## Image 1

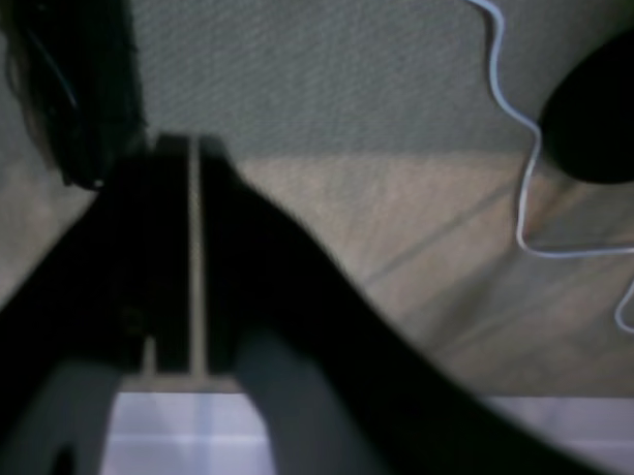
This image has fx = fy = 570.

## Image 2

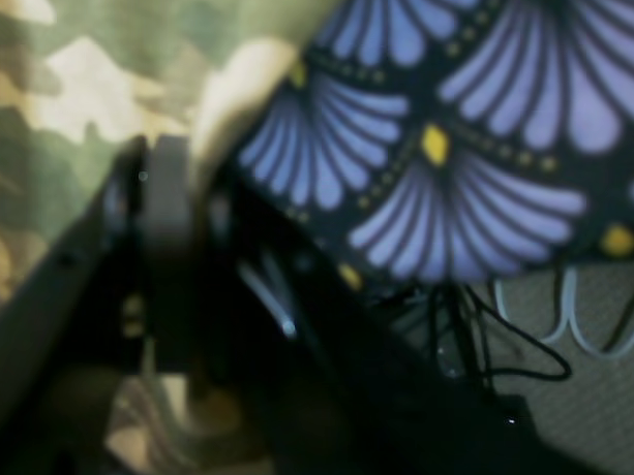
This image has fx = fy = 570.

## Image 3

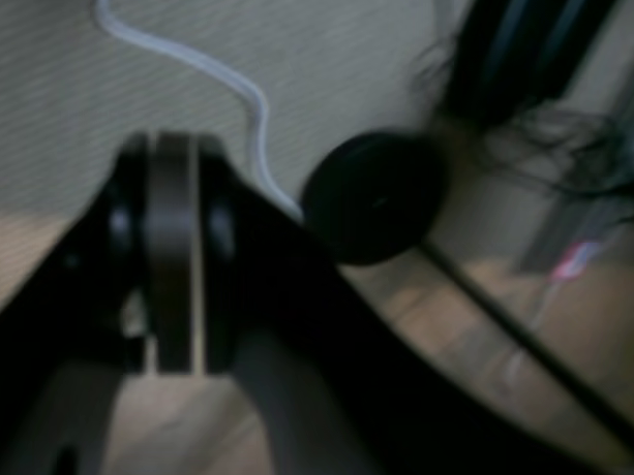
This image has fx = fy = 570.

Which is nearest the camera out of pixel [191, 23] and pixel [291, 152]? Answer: Pixel [191, 23].
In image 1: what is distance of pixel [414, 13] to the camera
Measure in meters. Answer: Approximately 0.599 meters.
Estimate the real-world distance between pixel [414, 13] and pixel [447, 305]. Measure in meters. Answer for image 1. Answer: Approximately 0.480 meters.
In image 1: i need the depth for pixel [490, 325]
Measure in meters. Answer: Approximately 0.992 meters.
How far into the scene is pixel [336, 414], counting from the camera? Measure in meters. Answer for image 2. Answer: Approximately 0.065 meters.
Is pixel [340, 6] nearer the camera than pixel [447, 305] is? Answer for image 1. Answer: Yes.
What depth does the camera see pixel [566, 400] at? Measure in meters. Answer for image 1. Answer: Approximately 1.213 meters.
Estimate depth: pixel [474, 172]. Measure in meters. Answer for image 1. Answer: Approximately 0.761 meters.
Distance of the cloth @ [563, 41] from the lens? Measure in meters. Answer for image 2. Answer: Approximately 0.095 meters.
